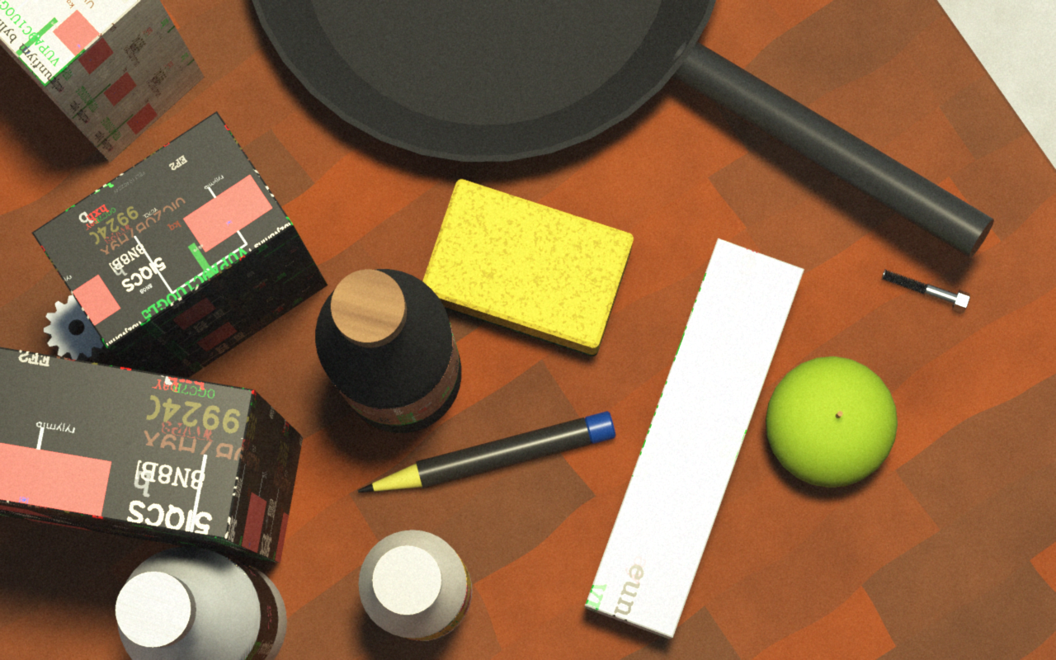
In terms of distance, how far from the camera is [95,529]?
1239mm

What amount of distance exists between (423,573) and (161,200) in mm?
198

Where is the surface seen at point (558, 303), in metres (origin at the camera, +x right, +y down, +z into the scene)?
(0.015, -0.013, 1.254)

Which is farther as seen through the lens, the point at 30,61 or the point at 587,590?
the point at 587,590

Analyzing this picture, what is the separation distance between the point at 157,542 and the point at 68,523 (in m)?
0.070

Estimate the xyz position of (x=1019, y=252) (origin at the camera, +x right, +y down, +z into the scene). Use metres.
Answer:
(0.244, -0.038, 1.292)

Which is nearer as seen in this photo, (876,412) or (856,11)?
(876,412)

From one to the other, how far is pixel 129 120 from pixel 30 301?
10.6cm

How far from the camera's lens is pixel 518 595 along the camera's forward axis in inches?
50.10

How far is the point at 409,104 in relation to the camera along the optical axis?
51.25 inches

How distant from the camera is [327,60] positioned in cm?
129.1

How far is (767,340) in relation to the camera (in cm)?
124.7

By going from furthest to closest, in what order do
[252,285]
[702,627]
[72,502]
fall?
[702,627], [252,285], [72,502]

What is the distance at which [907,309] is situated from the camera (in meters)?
1.289

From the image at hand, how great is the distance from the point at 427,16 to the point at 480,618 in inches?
11.87

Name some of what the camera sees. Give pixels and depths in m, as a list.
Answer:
- box (181,254): 1.121 m

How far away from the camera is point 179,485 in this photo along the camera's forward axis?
3.509 ft

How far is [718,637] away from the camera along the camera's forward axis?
4.162 ft
